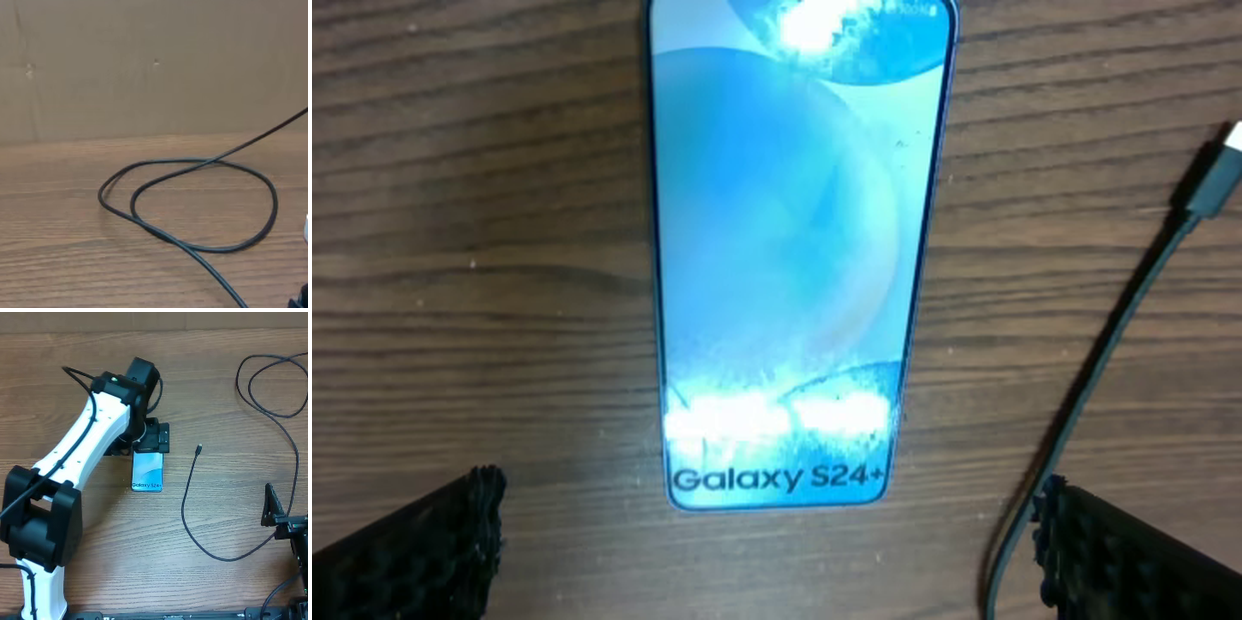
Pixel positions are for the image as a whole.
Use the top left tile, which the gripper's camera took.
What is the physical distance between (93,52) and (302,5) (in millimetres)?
291

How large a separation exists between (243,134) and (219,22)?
16.8cm

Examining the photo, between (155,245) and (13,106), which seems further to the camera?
(13,106)

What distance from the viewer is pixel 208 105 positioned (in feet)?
2.038

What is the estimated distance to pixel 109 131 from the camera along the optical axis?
0.634 m

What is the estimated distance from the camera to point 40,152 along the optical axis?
0.600 metres

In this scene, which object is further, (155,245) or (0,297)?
(155,245)

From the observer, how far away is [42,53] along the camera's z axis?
0.580 metres

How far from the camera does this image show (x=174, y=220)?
1.419 ft

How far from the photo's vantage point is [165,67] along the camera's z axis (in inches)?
23.43

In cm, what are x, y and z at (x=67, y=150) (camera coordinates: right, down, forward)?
(-13.3, -0.6, 60.1)

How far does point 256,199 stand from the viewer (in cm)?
46.6

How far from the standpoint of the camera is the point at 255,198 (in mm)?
468

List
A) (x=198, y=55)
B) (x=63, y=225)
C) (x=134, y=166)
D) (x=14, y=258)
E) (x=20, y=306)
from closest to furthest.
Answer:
1. (x=20, y=306)
2. (x=14, y=258)
3. (x=63, y=225)
4. (x=134, y=166)
5. (x=198, y=55)

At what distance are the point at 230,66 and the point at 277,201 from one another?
22.5 centimetres

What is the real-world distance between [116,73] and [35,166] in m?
0.182

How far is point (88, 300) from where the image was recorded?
1.095 feet

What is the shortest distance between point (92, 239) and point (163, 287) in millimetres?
97

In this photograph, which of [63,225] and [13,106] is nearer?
[63,225]

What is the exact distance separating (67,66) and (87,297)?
0.365 metres

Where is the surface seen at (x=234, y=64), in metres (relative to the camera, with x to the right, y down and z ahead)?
(0.113, -0.128, 0.597)

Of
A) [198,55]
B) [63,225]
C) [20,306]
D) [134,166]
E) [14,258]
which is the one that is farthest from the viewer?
[198,55]

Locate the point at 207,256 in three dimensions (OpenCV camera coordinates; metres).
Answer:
(0.048, 0.095, 0.381)
